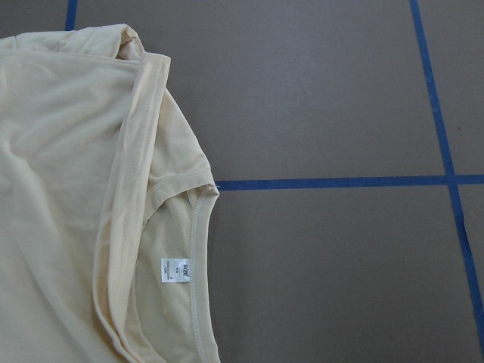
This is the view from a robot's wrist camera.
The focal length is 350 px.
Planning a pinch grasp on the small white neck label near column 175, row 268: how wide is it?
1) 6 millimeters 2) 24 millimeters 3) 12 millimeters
2
